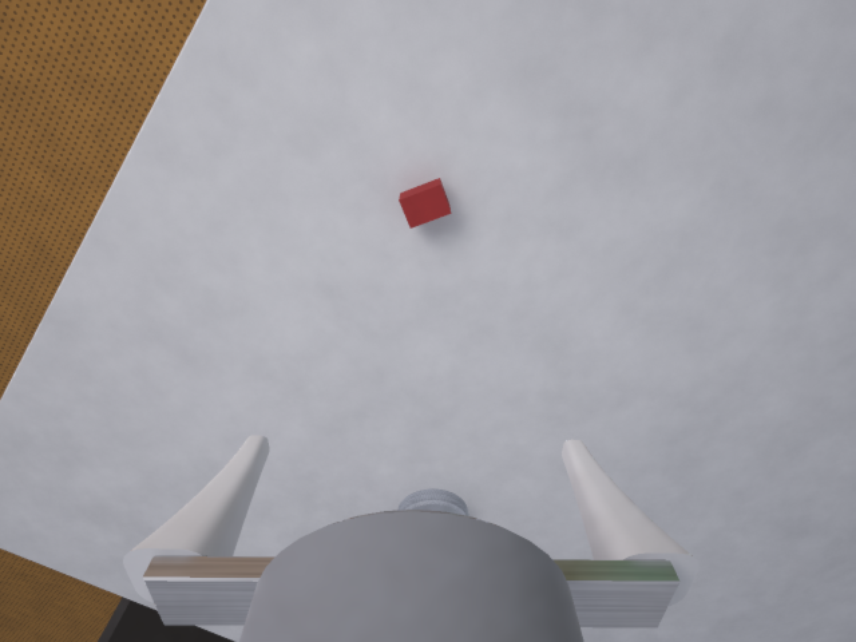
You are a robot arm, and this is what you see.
the block distance from fingertips: 271 millimeters
TCP correction for pixel x=436, y=55: right by 12 millimeters, up by 105 millimeters
offset from gripper axis to pixel x=555, y=64: right by 102 millimeters, up by 99 millimeters
